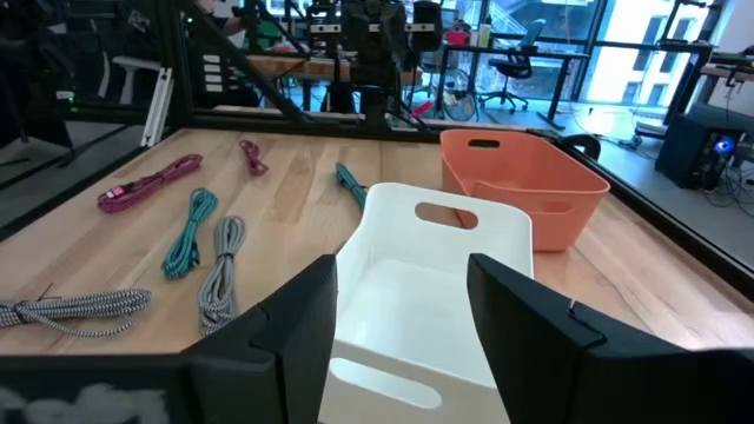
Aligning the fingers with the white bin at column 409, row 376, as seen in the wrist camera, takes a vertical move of 8.4 cm down.
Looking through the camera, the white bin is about 18.4 cm away.
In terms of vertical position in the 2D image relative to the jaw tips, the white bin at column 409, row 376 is further down.
